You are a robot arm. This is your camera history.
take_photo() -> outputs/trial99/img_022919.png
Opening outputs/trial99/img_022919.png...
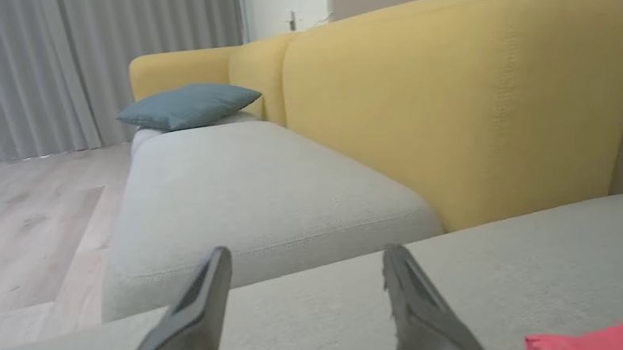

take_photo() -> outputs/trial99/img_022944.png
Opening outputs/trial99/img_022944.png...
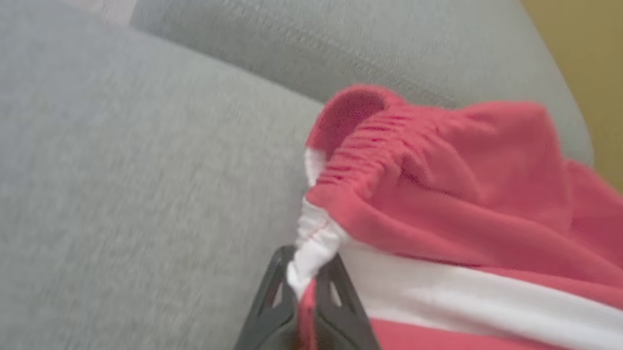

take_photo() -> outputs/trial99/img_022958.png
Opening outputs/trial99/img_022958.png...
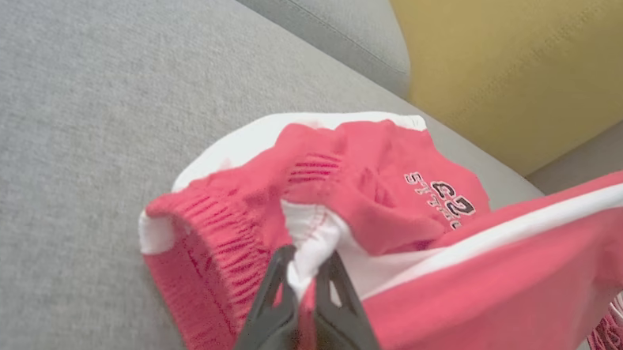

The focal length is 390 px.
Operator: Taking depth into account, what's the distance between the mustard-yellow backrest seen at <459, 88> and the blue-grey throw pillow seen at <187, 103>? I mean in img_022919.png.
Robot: 122 centimetres
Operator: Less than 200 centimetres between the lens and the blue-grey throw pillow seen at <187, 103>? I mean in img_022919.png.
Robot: Yes
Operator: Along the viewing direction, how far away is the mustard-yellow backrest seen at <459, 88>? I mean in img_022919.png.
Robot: 65 centimetres
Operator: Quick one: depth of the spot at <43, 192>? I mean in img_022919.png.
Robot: 215 centimetres
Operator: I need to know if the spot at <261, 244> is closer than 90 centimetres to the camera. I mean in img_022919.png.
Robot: Yes
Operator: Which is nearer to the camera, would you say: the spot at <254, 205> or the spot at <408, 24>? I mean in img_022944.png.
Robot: The spot at <254, 205>
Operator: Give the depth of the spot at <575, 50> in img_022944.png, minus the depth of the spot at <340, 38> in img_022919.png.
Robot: -45 centimetres
